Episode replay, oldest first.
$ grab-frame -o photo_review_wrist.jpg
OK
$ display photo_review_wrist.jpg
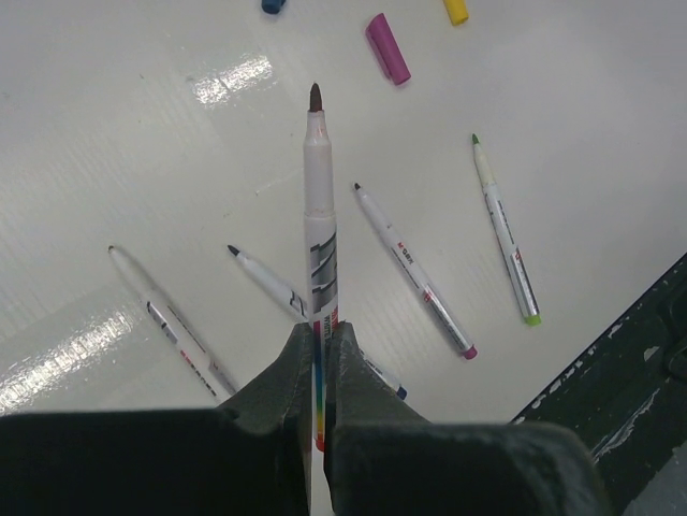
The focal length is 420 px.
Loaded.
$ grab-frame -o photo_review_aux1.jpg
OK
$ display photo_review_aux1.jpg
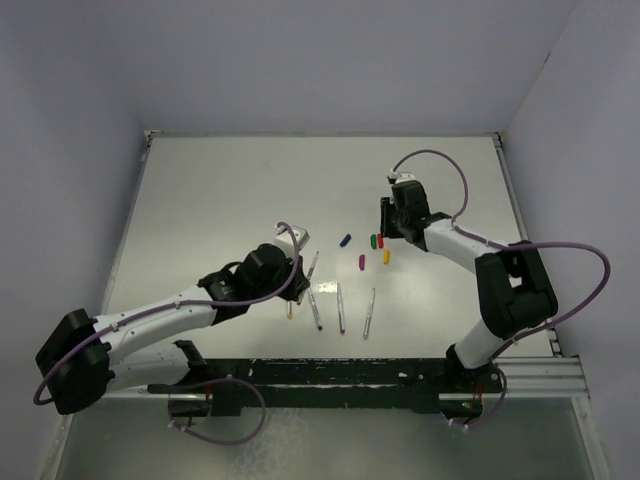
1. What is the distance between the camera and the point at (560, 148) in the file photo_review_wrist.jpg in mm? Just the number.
305
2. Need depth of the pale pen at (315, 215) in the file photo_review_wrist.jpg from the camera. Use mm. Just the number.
117
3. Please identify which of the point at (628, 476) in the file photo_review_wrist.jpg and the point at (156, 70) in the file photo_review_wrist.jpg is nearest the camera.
point at (156, 70) in the file photo_review_wrist.jpg
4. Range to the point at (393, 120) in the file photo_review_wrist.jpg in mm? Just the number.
262
